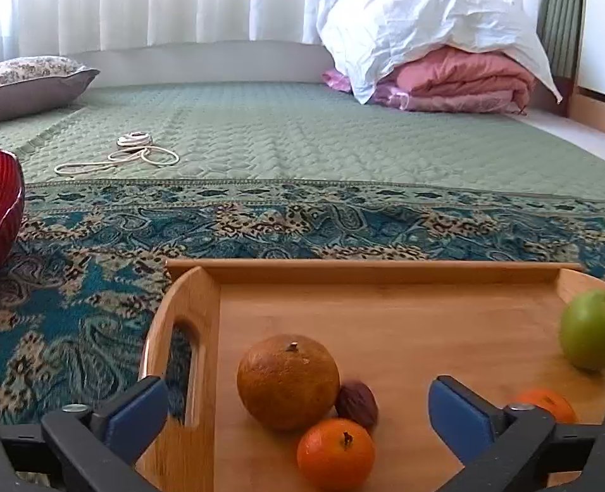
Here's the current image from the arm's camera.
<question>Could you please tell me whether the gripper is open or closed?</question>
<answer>Open</answer>
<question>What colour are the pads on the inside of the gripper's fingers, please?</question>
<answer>Dark blue</answer>
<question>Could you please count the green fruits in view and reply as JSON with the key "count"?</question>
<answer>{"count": 1}</answer>
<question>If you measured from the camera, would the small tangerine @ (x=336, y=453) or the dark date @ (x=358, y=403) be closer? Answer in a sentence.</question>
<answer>The small tangerine is closest.</answer>
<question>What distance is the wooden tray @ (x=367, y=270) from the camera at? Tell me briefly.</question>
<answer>37.3cm or so.</answer>
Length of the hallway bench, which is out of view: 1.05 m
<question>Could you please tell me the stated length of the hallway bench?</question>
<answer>The hallway bench is stated to be 1.05 m long.</answer>
